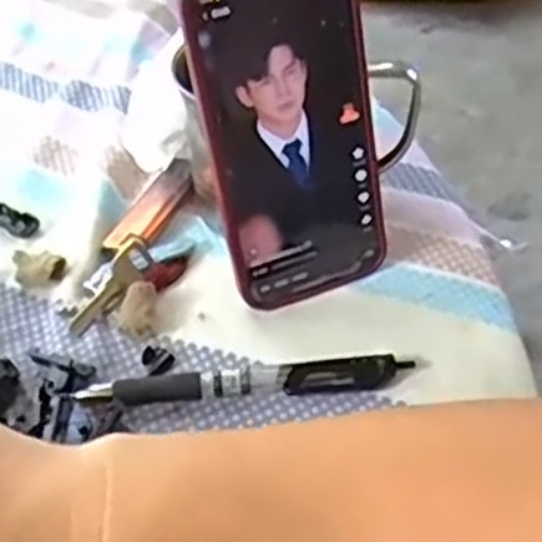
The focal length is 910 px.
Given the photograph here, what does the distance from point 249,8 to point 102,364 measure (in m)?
0.17

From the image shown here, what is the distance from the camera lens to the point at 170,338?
1.418 ft

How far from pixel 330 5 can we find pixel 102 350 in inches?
7.33

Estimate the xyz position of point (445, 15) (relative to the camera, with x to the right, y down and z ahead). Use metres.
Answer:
(0.440, -0.644, 2.279)

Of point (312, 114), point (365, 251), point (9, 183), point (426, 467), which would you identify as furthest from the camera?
point (9, 183)

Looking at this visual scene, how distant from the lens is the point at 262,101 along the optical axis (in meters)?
0.39

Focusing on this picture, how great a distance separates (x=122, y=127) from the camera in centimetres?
54.1

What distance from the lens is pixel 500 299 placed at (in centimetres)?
43.7

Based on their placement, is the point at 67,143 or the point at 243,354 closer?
the point at 243,354

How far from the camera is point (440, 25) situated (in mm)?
2281

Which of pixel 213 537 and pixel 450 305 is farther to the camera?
pixel 450 305

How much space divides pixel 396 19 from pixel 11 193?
1906 millimetres

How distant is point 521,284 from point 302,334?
1.23 metres

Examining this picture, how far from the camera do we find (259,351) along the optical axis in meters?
0.42

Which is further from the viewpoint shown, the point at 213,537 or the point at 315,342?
the point at 315,342

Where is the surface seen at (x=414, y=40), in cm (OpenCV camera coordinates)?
(36.3, -58.4, 229.3)

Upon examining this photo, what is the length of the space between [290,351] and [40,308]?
0.419 ft

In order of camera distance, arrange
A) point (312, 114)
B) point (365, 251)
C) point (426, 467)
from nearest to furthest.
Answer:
point (426, 467) → point (312, 114) → point (365, 251)

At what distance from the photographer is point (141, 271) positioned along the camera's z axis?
0.45 m

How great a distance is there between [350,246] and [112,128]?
18.1cm

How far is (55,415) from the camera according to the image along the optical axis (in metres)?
0.38

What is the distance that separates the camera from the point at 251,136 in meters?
0.40

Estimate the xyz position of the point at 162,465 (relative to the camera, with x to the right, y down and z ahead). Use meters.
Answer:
(-0.036, 0.064, 0.303)
